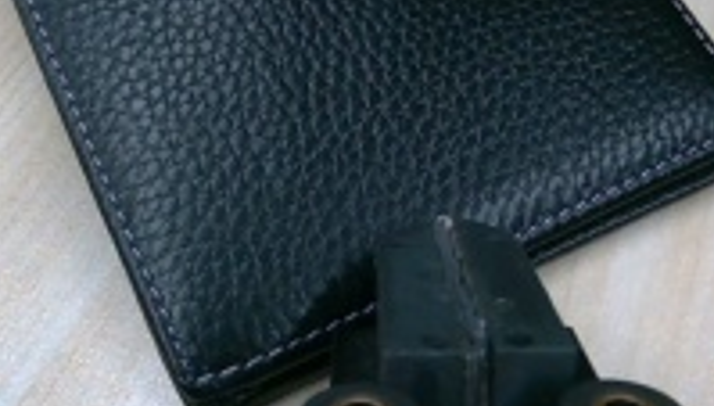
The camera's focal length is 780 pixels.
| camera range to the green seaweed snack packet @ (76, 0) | No green seaweed snack packet in this image |
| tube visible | No |
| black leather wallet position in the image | (339, 52) |
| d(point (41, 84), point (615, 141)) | 10.2 cm |
